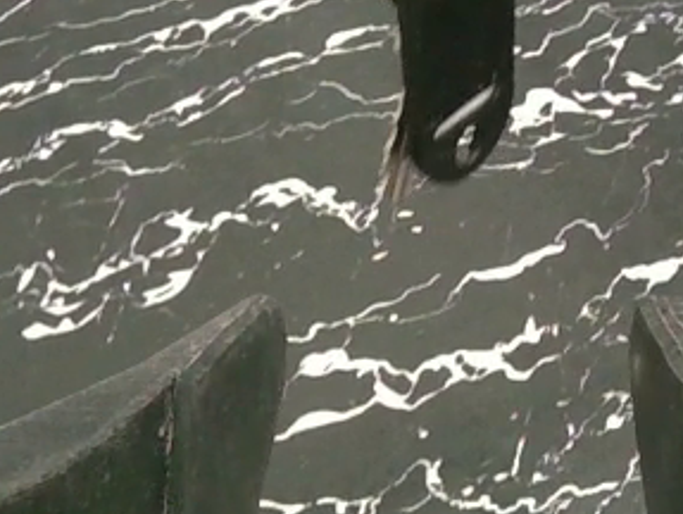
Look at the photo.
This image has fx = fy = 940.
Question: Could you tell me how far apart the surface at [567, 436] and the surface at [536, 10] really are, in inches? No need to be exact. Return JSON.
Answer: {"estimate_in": 11}

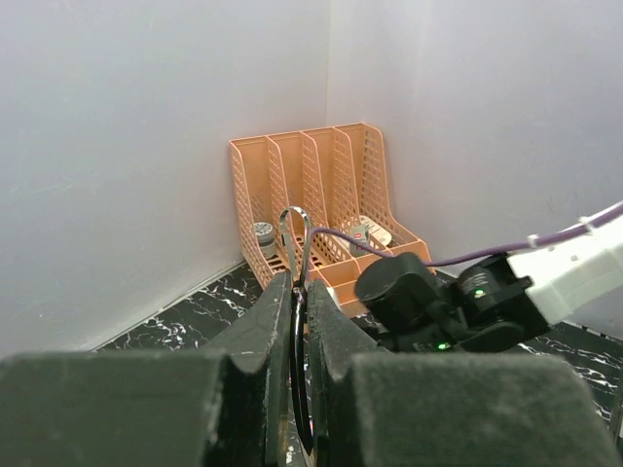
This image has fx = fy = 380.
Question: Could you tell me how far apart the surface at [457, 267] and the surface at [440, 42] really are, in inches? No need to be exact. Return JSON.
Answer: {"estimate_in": 19}

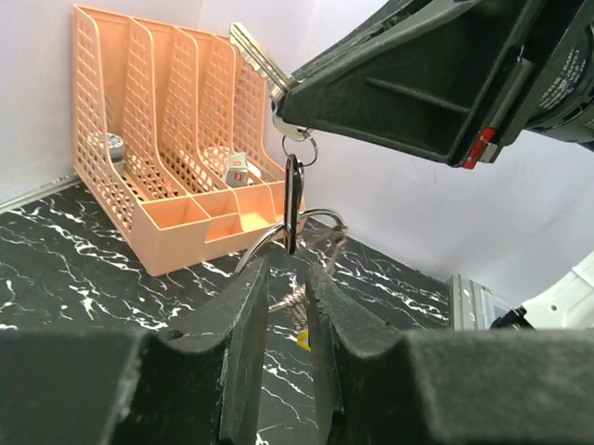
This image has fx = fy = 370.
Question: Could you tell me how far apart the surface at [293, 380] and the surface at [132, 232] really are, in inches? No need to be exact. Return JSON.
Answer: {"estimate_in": 12}

